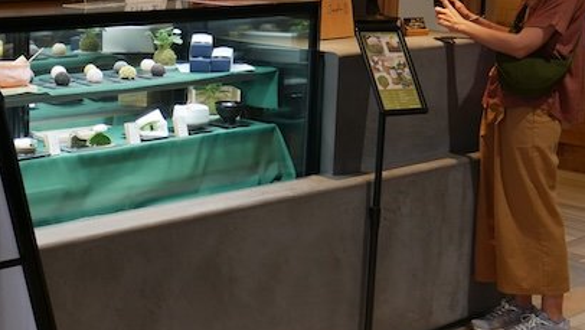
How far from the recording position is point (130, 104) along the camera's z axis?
3.99 metres

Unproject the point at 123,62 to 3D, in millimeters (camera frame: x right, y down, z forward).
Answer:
(-595, -359, 3952)

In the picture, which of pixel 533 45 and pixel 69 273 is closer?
pixel 69 273

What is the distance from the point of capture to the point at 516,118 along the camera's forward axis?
15.7 feet

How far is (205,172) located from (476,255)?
1.49 metres

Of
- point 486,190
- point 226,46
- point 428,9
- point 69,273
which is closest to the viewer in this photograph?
point 69,273

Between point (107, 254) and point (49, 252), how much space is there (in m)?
0.23

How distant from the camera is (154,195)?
4.02 m

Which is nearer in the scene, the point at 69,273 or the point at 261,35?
the point at 69,273

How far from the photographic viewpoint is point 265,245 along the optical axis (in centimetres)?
415

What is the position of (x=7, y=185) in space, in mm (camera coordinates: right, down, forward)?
(-675, 50, 2653)

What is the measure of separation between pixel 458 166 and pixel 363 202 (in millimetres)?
642

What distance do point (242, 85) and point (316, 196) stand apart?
51 centimetres

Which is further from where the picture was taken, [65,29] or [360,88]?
[360,88]

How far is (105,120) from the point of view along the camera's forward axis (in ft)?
12.8

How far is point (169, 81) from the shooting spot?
4036 millimetres

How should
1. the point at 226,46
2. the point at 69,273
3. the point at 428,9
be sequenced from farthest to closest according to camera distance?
the point at 428,9
the point at 226,46
the point at 69,273

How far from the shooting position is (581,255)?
6623 millimetres

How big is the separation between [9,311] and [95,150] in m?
1.06

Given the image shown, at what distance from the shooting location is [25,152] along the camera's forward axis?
3.62 meters

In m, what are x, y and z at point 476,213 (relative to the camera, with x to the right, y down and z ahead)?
(0.79, 0.21, 5.11)

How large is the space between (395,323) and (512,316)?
0.67m

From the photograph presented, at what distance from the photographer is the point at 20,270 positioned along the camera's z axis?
275cm
